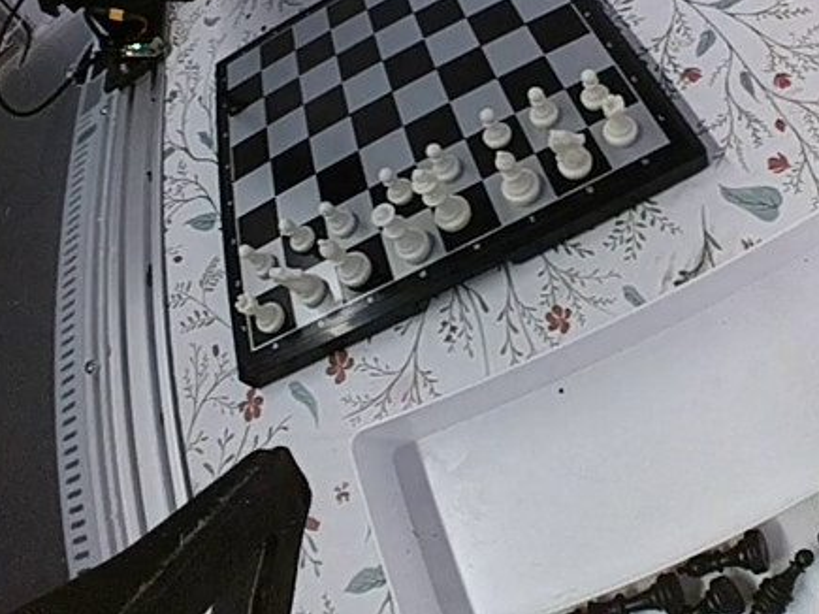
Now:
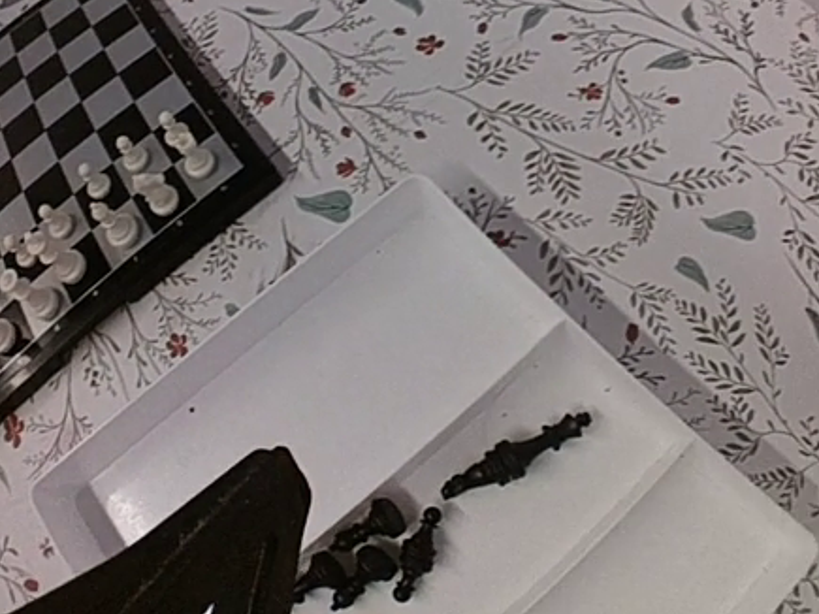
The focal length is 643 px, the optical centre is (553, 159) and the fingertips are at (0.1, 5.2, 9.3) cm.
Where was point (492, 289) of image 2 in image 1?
out of view
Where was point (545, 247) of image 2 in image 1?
out of view
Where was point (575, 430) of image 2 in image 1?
out of view
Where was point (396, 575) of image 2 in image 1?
[744, 612]
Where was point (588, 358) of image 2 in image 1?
out of view
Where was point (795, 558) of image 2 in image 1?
out of view
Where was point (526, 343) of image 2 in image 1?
out of view
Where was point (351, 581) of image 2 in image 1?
[690, 610]
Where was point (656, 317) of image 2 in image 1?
out of view
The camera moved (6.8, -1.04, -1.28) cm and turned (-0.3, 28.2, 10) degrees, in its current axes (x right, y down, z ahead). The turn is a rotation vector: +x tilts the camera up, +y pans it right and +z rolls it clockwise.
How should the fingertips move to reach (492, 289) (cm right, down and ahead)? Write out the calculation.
In image 1: out of view, so can't triangulate
Depth by eye ≈ 32.0 cm
Right of the camera = (x − centre x) × depth ÷ focal length = (492 − 553) × 32.0 ÷ 643 = -3.0 cm
Down from the camera = (y − centre y) × depth ÷ focal length = (289 − 159) × 32.0 ÷ 643 = 6.5 cm
Offset = (right, down, depth) − fingertips = (-3.0, 6.5, 32.0) − (0.1, 5.2, 9.3) = (-3.1, 1.3, 22.7) cm
Would the fingertips close on that exact spot? no
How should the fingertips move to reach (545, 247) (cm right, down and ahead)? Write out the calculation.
In image 1: out of view, so can't triangulate
Depth by eye ≈ 33.5 cm
Right of the camera = (x − centre x) × depth ÷ focal length = (545 − 553) × 33.5 ÷ 643 = -0.4 cm
Down from the camera = (y − centre y) × depth ÷ focal length = (247 − 159) × 33.5 ÷ 643 = 4.6 cm
Offset = (right, down, depth) − fingertips = (-0.4, 4.6, 33.5) − (0.1, 5.2, 9.3) = (-0.5, -0.6, 24.2) cm
Would the fingertips close on that exact spot? no
